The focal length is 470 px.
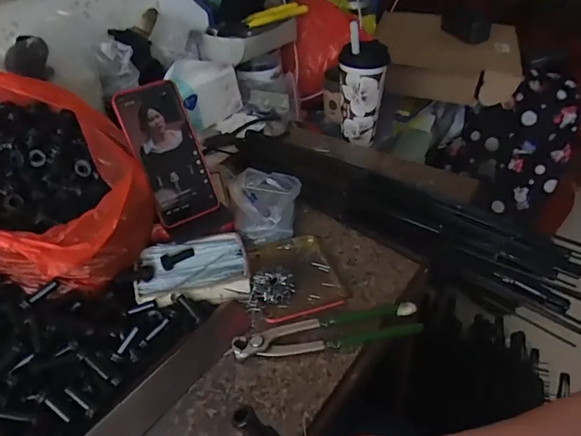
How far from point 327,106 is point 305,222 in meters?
0.38

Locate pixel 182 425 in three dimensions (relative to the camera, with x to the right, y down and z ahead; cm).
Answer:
(-10.1, 19.4, 44.1)

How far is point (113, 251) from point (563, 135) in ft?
3.89

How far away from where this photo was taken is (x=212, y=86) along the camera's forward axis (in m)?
0.80

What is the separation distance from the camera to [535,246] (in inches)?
23.60

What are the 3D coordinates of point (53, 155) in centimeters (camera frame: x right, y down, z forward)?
(-26.3, -6.9, 52.5)

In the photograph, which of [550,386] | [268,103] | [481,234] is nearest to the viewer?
[481,234]

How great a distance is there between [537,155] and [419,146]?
358 mm

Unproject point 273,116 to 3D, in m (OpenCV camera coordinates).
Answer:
(-0.032, -0.188, 0.876)

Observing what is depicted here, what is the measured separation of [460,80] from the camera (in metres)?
1.02

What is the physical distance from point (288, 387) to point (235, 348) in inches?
2.60

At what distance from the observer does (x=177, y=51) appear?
870 millimetres

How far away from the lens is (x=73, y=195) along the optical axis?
0.51 metres

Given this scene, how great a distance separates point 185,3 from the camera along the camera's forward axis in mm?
899

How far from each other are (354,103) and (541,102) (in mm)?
711

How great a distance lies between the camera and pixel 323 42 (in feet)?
3.08

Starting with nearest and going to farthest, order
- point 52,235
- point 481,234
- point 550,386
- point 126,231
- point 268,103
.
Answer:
point 52,235, point 126,231, point 481,234, point 268,103, point 550,386

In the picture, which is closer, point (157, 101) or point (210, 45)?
point (157, 101)

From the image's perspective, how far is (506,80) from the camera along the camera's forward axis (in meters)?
1.02

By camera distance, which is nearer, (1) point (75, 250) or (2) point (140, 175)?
(1) point (75, 250)

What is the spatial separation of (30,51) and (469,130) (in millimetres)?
1123

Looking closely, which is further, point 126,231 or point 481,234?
point 481,234

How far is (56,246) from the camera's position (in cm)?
44.4
